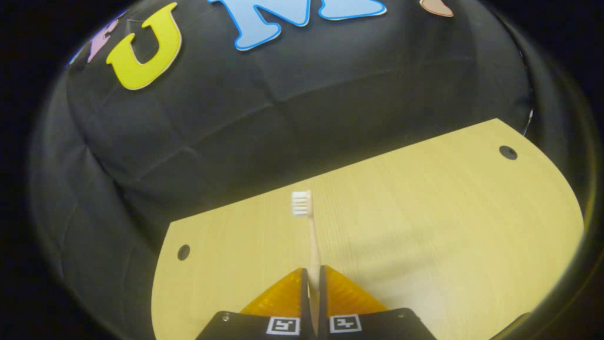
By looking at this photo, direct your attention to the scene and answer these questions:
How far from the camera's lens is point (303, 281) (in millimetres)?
115

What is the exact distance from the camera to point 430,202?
0.298m

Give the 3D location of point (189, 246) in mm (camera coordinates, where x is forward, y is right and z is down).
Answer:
(452, -342, 249)

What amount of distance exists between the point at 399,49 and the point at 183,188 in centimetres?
85.8

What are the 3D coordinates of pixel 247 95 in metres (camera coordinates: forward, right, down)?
(0.444, -0.142, -0.220)

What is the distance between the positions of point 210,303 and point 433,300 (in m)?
0.435

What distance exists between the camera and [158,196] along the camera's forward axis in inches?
25.07

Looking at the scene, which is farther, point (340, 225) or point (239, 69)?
point (239, 69)

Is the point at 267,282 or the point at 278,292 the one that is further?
the point at 267,282

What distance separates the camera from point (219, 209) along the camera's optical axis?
0.539 meters

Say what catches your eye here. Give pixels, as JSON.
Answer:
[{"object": "toothbrush", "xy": [314, 250]}]

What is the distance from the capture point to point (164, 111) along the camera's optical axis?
430 millimetres

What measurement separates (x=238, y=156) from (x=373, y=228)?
444 mm

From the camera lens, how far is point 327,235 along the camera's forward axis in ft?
1.115

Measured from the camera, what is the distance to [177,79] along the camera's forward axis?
15.00 inches

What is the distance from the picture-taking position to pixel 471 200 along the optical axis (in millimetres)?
252

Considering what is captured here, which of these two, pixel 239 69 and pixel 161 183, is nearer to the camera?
pixel 239 69
